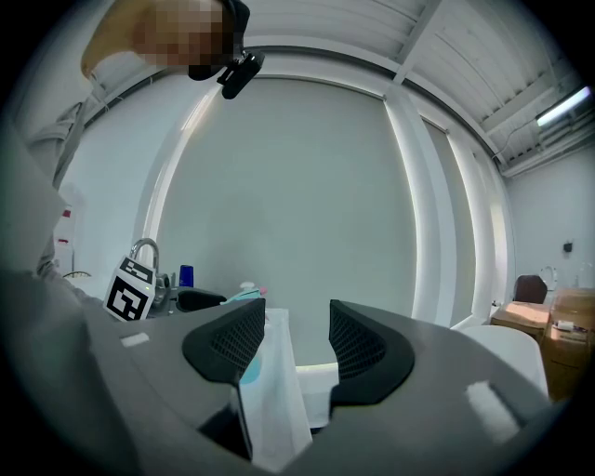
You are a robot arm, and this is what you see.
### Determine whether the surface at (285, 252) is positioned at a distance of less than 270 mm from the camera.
no

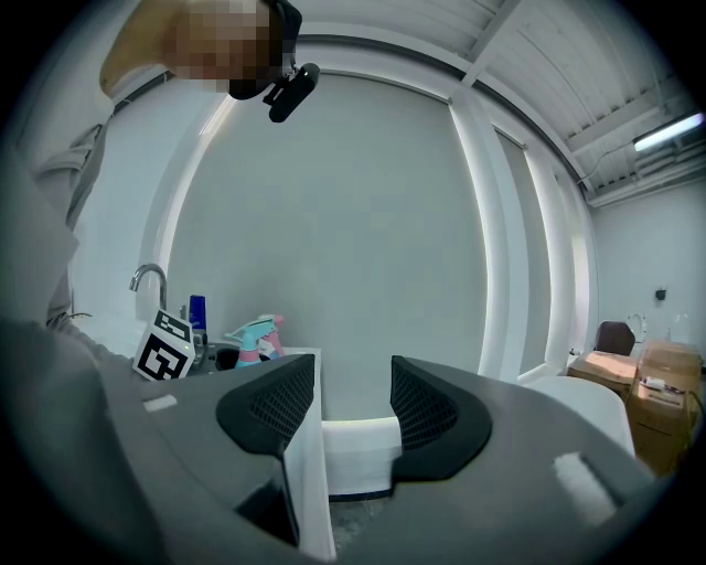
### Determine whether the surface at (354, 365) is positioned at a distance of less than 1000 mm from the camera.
yes

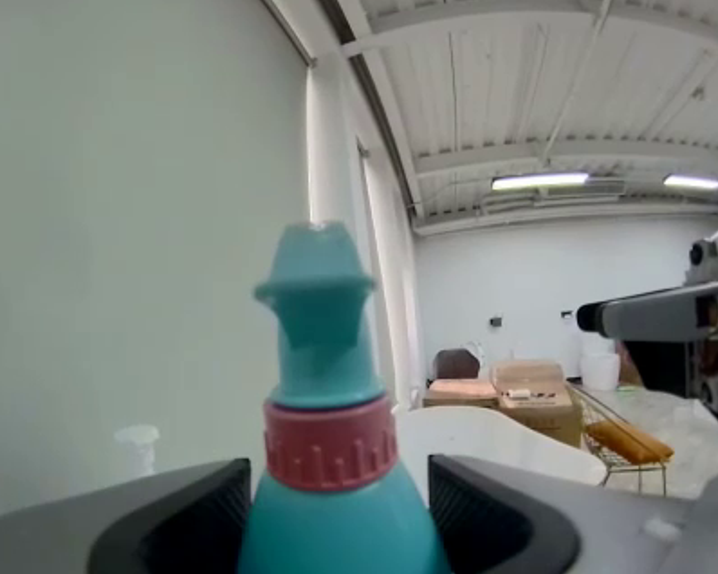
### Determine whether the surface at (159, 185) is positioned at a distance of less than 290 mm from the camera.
no

